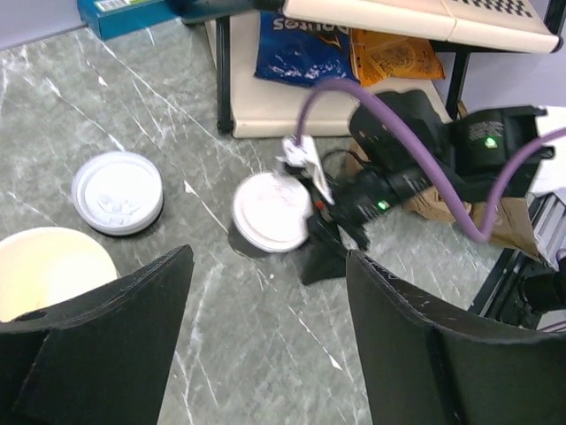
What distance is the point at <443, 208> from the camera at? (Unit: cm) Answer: 52.9cm
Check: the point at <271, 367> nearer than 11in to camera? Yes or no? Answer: No
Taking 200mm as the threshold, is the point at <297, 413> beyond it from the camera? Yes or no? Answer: Yes
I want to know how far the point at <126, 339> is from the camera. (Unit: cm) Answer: 8.8cm
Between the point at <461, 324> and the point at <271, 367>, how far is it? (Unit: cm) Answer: 38.8cm
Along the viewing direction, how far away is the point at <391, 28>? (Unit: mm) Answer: 387mm
